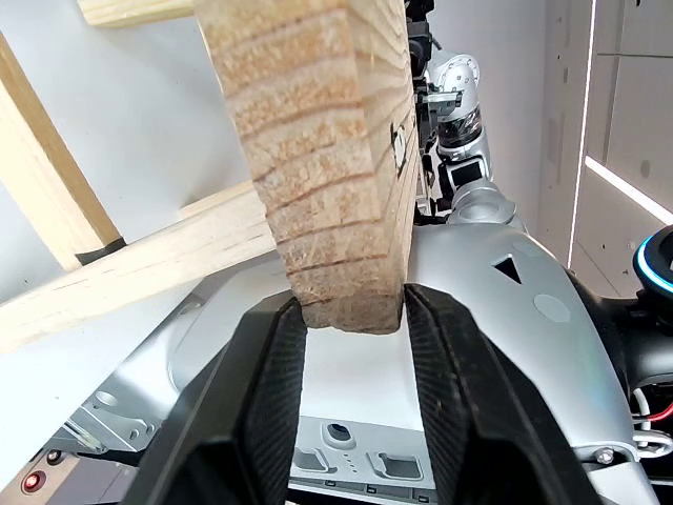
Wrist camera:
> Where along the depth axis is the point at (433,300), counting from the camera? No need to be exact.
Roughly 8 cm.
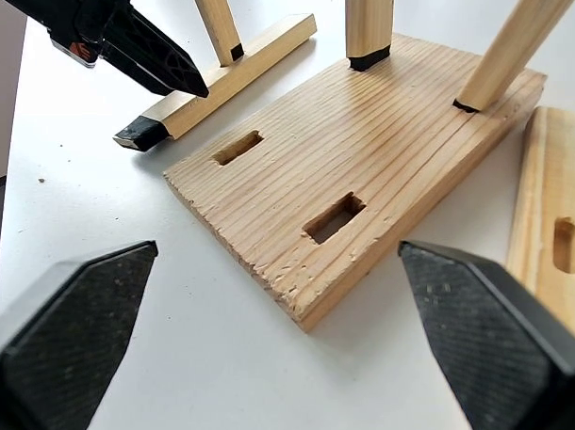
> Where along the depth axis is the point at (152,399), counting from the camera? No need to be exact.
Roughly 13 cm.
